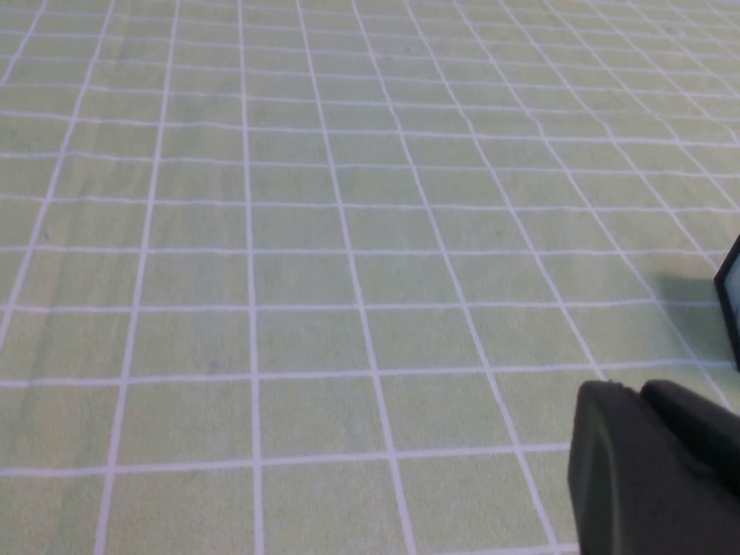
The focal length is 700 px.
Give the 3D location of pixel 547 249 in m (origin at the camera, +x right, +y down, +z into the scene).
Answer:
(0.096, -0.020, 0.370)

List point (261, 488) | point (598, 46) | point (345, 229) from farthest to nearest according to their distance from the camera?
1. point (598, 46)
2. point (345, 229)
3. point (261, 488)

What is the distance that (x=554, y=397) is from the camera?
0.291 m

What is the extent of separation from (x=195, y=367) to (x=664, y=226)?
275 millimetres

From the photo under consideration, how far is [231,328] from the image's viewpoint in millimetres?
298

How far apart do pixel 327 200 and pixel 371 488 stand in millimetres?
177

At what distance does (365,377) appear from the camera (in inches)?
11.31

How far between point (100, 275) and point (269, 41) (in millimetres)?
277

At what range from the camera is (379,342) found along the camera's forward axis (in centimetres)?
30.3

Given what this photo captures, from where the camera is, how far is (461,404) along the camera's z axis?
11.12 inches

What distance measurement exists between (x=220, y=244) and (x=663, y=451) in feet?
0.938

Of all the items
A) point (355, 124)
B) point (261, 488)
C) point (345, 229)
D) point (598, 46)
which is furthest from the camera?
point (598, 46)

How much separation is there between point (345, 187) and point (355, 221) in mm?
32

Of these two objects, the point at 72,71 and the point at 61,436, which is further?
the point at 72,71

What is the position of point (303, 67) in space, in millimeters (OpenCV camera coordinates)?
(-44, -156, 496)

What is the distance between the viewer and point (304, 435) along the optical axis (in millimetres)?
262

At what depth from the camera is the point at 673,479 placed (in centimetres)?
6.3

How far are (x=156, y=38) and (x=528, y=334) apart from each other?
343mm

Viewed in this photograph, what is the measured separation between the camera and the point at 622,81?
1.823 ft

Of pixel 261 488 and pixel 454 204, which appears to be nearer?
pixel 261 488

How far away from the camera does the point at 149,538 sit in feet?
0.740

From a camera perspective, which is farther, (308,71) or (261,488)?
(308,71)

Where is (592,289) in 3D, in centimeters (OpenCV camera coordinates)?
(11.3, 0.1, 34.8)
